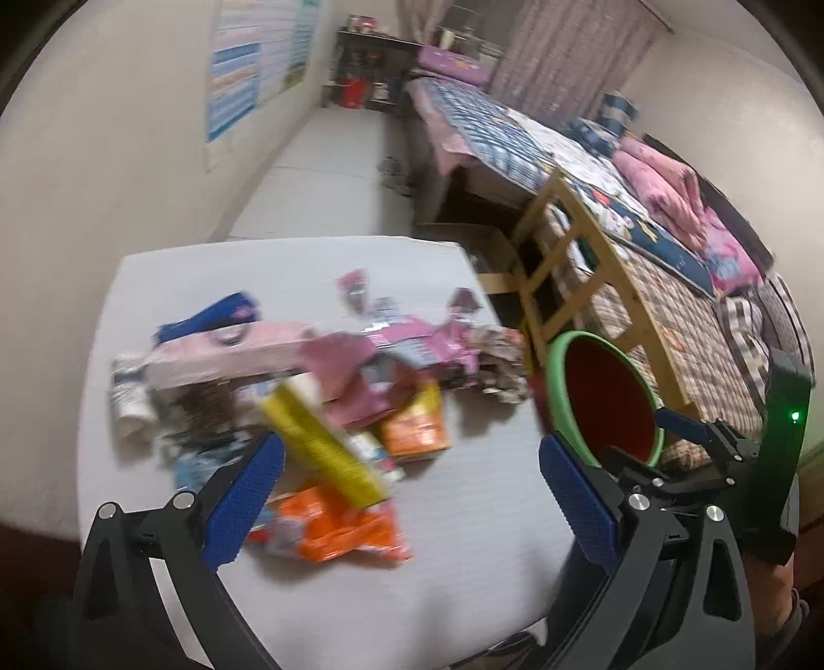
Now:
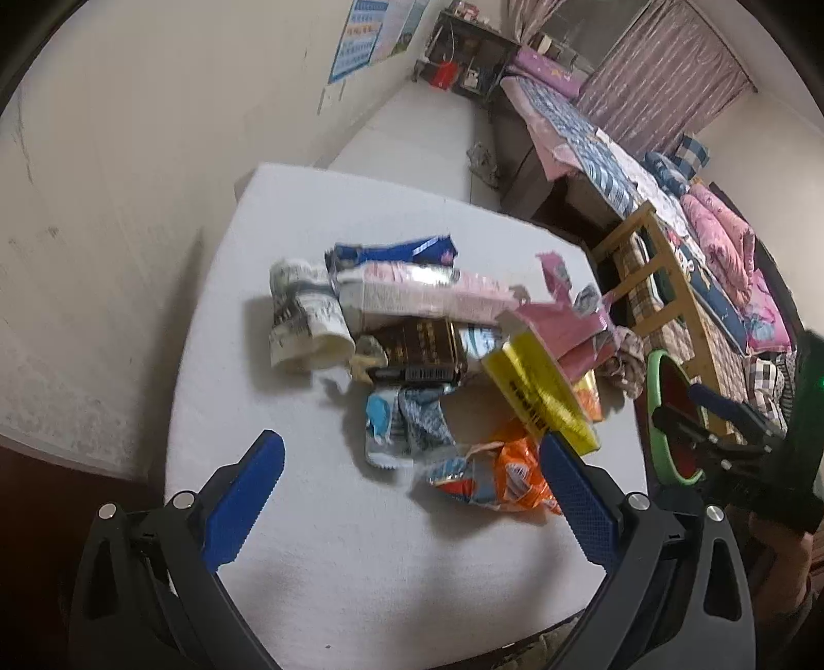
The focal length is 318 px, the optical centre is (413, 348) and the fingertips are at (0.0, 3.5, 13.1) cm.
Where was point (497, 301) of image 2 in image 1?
[281, 347]
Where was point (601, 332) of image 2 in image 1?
[374, 358]
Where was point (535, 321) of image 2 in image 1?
[317, 361]
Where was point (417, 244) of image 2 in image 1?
[208, 311]
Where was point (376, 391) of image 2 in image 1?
[182, 455]
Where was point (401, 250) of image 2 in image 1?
[194, 321]
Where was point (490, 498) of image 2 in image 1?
[289, 547]
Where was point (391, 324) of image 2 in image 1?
[187, 393]
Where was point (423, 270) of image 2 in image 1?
[211, 336]
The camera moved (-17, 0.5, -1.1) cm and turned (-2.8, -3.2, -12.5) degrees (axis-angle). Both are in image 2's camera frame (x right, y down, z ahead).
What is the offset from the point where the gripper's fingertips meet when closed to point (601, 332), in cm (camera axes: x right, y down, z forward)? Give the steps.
In image 1: (374, 358)
Lens distortion: too large to triangulate
Depth ≈ 23.0 cm
Right of the camera ≈ 15.6 cm
Down from the camera ≈ -1.3 cm
From the fingertips = (right, down, depth) − fingertips = (15.6, -1.3, 23.0) − (0.0, 3.5, 13.1) = (15.6, -4.8, 9.9) cm
Between the fingers? no
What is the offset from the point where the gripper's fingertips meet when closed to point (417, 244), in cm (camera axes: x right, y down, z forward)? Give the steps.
In image 1: (208, 311)
Lens distortion: too large to triangulate
Depth ≈ 27.3 cm
Right of the camera ≈ 0.4 cm
Down from the camera ≈ -9.2 cm
From the fingertips = (right, down, depth) − fingertips = (0.4, -9.2, 27.3) − (0.0, 3.5, 13.1) = (0.4, -12.7, 14.2) cm
Between the fingers? no
